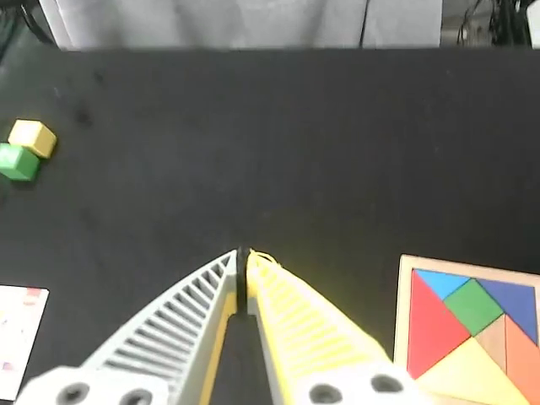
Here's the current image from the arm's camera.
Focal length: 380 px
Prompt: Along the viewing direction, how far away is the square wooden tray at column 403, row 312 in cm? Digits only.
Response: 34.1

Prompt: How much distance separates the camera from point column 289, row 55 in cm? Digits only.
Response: 47.4

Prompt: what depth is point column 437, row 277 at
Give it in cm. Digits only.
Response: 34.9

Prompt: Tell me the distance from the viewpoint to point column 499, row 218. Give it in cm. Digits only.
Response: 36.1

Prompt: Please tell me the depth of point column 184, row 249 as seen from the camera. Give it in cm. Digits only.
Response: 39.6

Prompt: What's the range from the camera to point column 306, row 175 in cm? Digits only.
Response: 40.8

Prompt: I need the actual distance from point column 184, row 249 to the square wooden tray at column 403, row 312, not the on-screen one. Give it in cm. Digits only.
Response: 21.8

